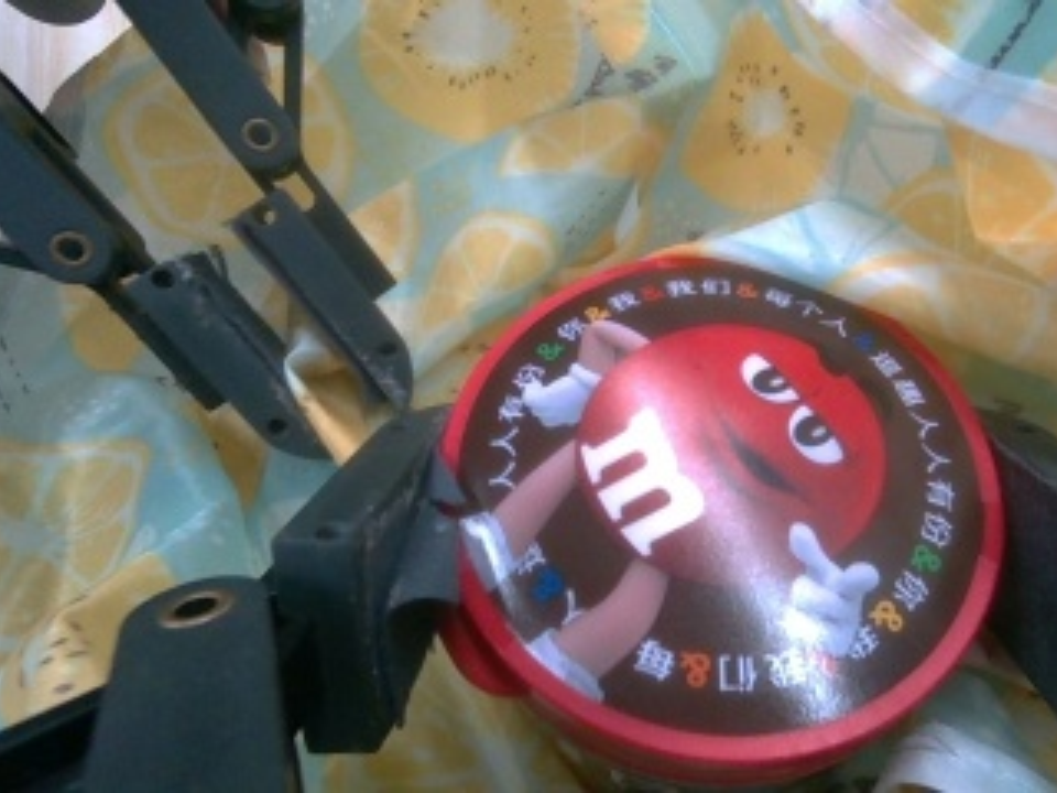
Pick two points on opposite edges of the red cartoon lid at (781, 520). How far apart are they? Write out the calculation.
Physical size ≈ 5.9 cm
Edges: (464, 520), (999, 520)
Size in the image = 999 − 464 = 535 px
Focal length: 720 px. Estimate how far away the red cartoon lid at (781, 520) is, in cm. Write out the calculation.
Depth = focal length × physical size ÷ size in the image = 720 × 5.9 ÷ 535 = 7.9 cm
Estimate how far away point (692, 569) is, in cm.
7.5
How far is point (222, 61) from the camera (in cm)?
11.0
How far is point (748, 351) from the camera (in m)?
0.088
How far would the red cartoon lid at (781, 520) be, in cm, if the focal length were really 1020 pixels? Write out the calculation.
Depth = focal length × physical size ÷ size in the image = 1020 × 5.9 ÷ 535 = 11.2 cm
